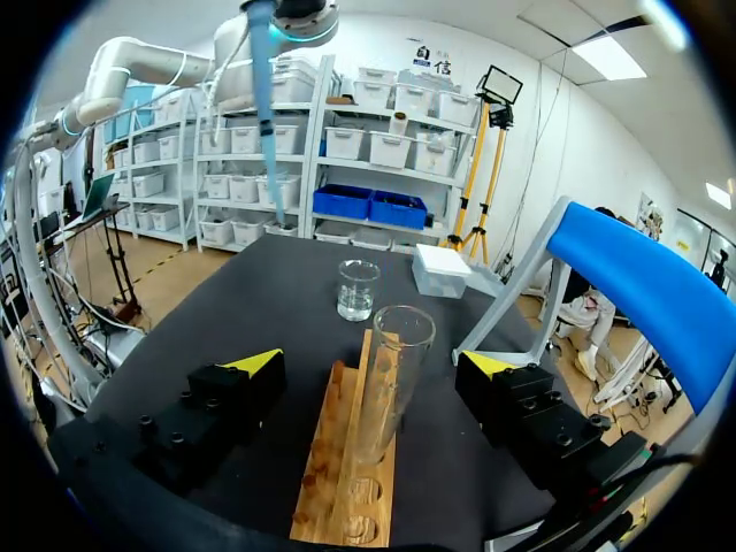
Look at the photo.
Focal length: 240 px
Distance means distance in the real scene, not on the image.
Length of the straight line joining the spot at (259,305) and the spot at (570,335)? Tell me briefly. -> Roughly 2.48 meters in a straight line.
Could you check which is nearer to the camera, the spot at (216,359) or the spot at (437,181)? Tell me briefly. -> The spot at (216,359), it seems.
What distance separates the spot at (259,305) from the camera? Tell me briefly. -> It's roughly 0.38 meters from the lens.
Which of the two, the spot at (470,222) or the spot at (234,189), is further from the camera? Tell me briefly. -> The spot at (470,222), by depth.
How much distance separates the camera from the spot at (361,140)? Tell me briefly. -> I'd say 1.61 meters.
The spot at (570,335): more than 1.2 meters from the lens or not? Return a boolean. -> True
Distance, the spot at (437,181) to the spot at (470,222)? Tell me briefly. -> Approximately 0.80 meters.
